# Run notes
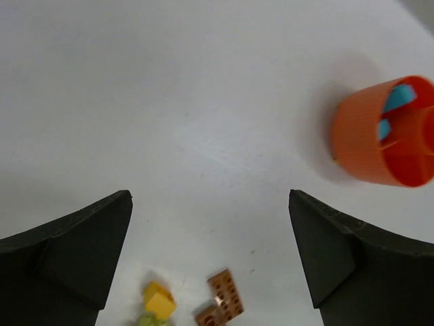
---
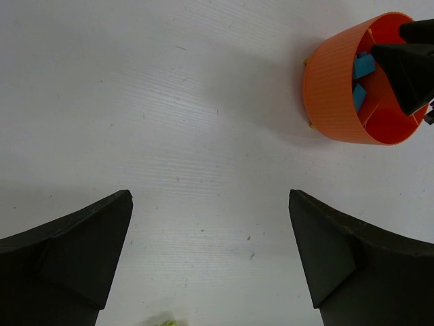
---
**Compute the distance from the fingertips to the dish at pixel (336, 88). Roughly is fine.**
It measures 242 millimeters.

